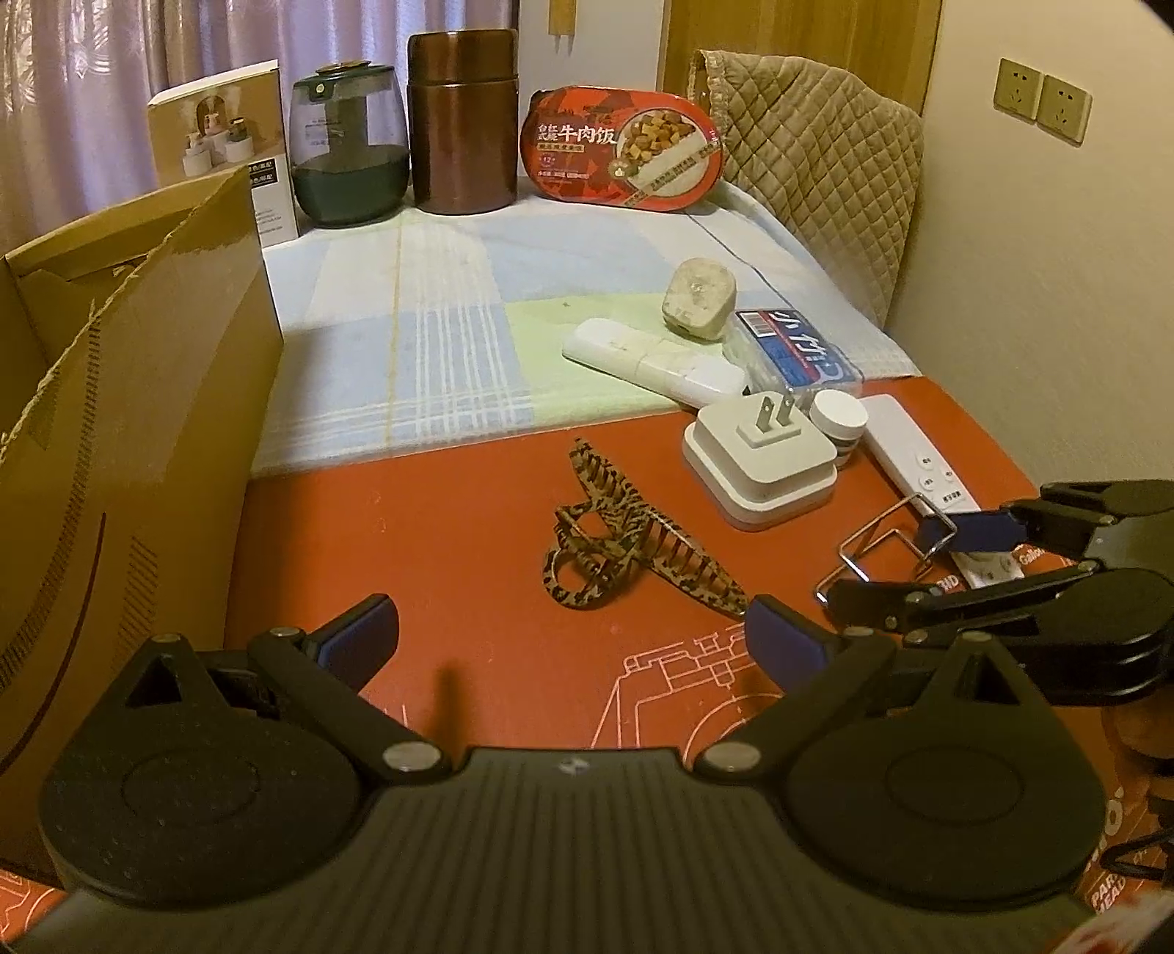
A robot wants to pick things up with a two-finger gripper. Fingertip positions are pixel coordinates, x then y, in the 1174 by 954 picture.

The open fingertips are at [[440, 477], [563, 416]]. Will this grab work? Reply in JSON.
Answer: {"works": false, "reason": "misses"}

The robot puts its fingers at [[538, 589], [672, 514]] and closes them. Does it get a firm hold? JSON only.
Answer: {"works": true}

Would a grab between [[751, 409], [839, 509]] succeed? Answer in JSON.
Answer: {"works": true}

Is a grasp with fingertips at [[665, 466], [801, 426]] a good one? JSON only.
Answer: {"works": false, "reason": "blocked"}

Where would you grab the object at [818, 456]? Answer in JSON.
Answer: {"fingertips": [[679, 418], [779, 543]]}

